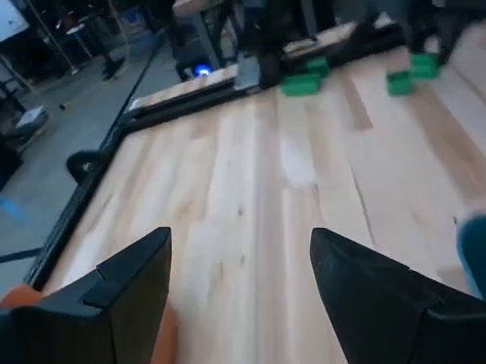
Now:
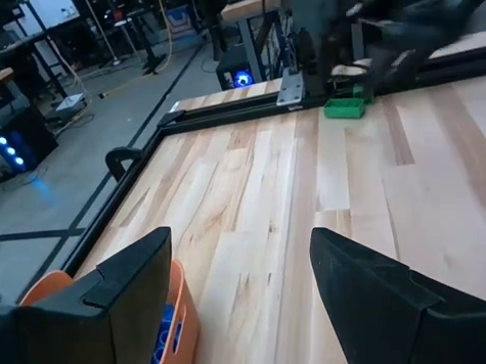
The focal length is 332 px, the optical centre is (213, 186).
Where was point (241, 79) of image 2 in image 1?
[202, 73]
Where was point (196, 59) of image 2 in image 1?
[156, 60]
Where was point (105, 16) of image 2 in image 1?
[57, 26]
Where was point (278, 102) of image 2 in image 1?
[236, 87]
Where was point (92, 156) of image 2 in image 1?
[60, 169]
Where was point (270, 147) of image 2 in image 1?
[232, 132]
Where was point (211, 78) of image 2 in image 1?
[172, 76]
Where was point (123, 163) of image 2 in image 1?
[84, 167]
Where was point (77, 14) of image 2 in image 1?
[26, 26]
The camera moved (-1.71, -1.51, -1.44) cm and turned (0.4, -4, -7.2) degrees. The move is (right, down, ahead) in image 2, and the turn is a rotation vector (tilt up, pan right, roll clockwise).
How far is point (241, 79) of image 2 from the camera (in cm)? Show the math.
In image 1: (202, 73)
Lens distortion: small
Corrected for the turn = (202, 73) rotated by (-0.4, 4, 7.2) degrees = (239, 76)
Shift in y = 76 - 79 = -3 px, too small to triangulate
Depth by eye ~ 237.1 cm
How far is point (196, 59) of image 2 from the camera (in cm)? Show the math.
In image 1: (156, 60)
Lens distortion: small
Corrected for the turn = (156, 60) rotated by (-0.4, 4, 7.2) degrees = (196, 59)
Shift in x = 196 - 196 = 0 px, too small to triangulate
Depth by eye ~ 459.3 cm
